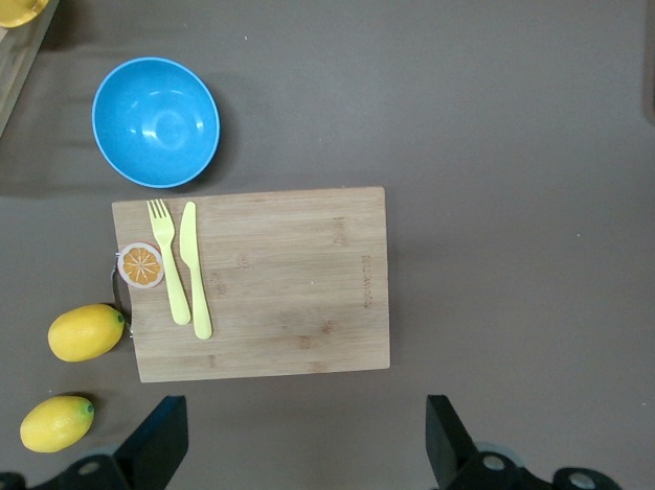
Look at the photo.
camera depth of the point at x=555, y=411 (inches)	22.0
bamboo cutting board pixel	x=257, y=283
